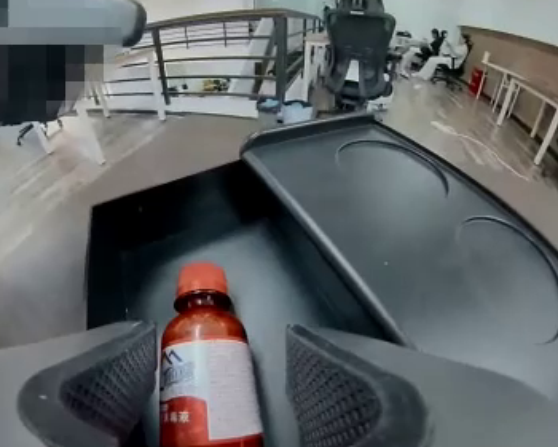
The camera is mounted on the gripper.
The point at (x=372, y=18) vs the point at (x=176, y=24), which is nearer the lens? the point at (x=372, y=18)
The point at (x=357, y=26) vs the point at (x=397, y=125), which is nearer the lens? the point at (x=357, y=26)
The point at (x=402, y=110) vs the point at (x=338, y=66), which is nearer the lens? the point at (x=338, y=66)
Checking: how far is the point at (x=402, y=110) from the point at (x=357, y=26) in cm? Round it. 169cm
